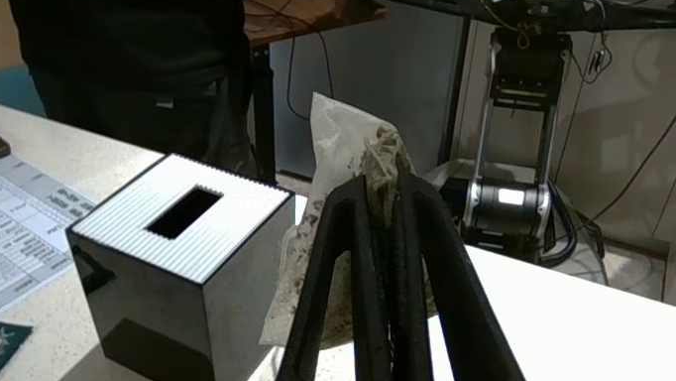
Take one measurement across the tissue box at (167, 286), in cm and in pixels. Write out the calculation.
Actual size ~ 19.5 cm
Endpoints: (140, 373), (207, 166)
Apparent size = sqrt((207 - 140)**2 + (373 - 166)**2) = 218 px
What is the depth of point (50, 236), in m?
0.729
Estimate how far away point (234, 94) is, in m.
1.018
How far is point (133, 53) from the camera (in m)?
0.920
